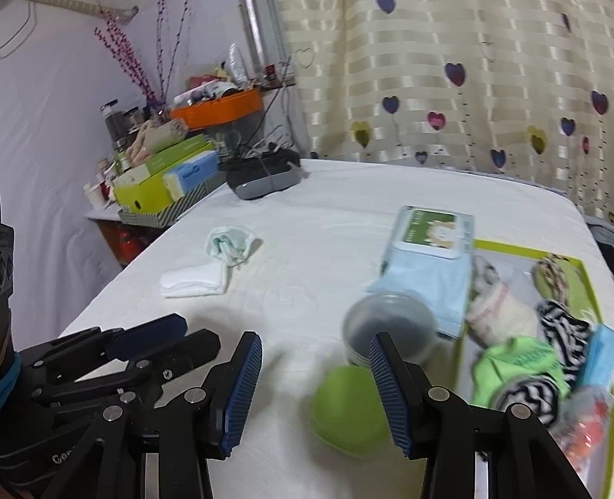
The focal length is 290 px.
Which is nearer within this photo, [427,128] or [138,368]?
[138,368]

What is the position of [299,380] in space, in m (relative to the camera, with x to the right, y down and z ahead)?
(-0.007, 0.115, 0.234)

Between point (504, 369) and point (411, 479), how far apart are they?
0.104 metres

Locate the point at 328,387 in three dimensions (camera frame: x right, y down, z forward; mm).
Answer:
(14, 86, 165)

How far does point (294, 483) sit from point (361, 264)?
0.827 ft

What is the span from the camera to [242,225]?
482 millimetres

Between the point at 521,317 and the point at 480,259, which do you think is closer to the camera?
the point at 521,317

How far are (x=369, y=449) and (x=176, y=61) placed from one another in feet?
3.950

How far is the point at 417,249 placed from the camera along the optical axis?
0.240m

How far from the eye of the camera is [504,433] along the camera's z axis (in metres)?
0.054

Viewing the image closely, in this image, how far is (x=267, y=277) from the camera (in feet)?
1.177

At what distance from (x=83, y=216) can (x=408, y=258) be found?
1241mm

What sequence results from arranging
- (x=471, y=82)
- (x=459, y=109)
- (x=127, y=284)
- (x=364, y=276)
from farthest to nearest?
1. (x=459, y=109)
2. (x=471, y=82)
3. (x=127, y=284)
4. (x=364, y=276)

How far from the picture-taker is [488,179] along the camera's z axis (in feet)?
1.537

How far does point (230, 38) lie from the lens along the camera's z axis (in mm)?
759

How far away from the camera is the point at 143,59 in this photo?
0.809m

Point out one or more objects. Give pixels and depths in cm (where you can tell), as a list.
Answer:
- green sock [518,365]: 15.5 cm
- folded white cloth [196,280]: 35.0 cm
- lime-rimmed tray [588,275]
- crumpled pale green-and-white cloth [231,243]: 37.3 cm
- green round lid [345,413]: 14.8 cm
- grey round container [387,327]

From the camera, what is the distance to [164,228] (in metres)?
0.585
